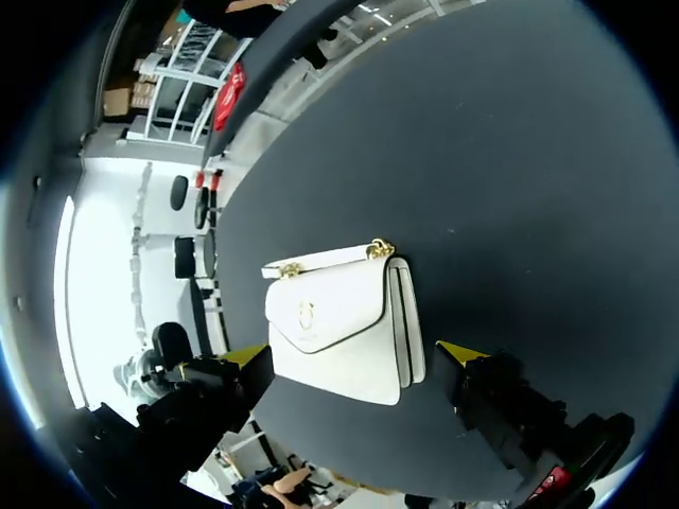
How distant is the spot at pixel 225,271 from the bag at pixel 345,320?
A) 14 inches
B) 20 inches
Answer: B
distance from camera to the spot at pixel 266,439?
A) 159 inches
B) 76 inches
C) 37 inches
D) 333 inches
Answer: B
whether the bag at pixel 345,320 is farther from the viewer than the spot at pixel 310,387
A) Yes
B) No
Answer: B
What's the camera depth reading for the spot at pixel 179,312?
A) 124 inches
B) 177 inches
C) 87 inches
D) 60 inches
Answer: D
The spot at pixel 225,271: more than 10 inches from the lens or not?
A) Yes
B) No
Answer: A
Report the depth value at the spot at pixel 386,88.
A) 4 inches
B) 13 inches
C) 6 inches
D) 9 inches
Answer: D
